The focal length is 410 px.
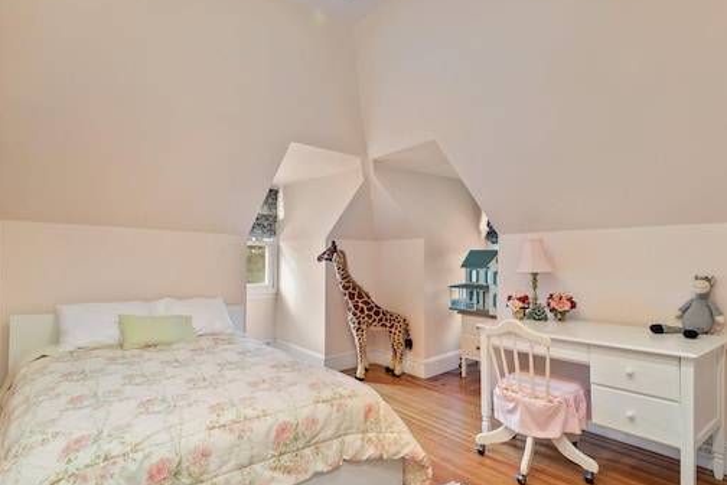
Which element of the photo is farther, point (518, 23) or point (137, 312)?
point (137, 312)

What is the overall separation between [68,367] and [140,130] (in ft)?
5.15

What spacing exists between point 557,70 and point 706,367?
1782 mm

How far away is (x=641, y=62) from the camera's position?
2.09 metres

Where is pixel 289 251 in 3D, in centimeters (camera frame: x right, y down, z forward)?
(-89, 13, 491)

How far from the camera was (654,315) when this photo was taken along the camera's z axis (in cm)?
260

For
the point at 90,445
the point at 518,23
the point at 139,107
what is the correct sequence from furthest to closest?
the point at 139,107
the point at 518,23
the point at 90,445

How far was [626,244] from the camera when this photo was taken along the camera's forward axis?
275cm

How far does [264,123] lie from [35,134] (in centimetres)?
143

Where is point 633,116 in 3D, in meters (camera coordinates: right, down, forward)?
(1.50, -0.69, 2.28)

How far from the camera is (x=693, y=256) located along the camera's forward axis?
2466mm

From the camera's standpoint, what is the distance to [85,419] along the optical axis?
1515mm

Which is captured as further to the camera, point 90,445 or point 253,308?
point 253,308

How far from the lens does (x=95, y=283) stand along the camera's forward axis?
3135 mm

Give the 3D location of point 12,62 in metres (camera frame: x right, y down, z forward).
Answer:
(-1.90, -0.96, 2.27)

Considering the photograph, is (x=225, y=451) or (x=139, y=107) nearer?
(x=225, y=451)

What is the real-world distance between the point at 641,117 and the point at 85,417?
3.01 metres

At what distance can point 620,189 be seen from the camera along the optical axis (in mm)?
2608

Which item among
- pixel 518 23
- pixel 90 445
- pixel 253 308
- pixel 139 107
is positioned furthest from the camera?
pixel 253 308

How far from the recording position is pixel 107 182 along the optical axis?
2992 millimetres

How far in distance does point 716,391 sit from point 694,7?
6.51 ft

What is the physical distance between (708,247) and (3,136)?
4300 millimetres

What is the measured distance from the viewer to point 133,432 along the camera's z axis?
1424mm
